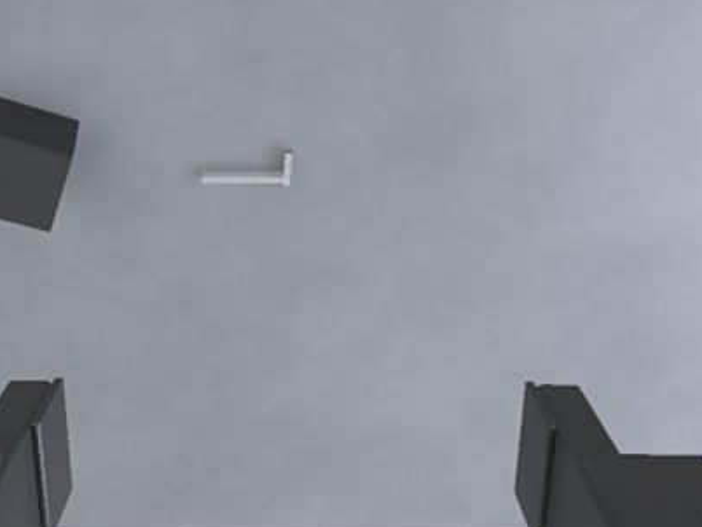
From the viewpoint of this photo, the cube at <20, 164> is 28.0 cm away.
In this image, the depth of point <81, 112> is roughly 30.5 cm.
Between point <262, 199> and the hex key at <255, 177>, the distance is 1.3 cm.
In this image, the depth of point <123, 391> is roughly 37.3 cm.
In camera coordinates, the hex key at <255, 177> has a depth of 32.5 cm.
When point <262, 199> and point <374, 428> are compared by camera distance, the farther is point <374, 428>.
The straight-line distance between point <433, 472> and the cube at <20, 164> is 24.2 cm.
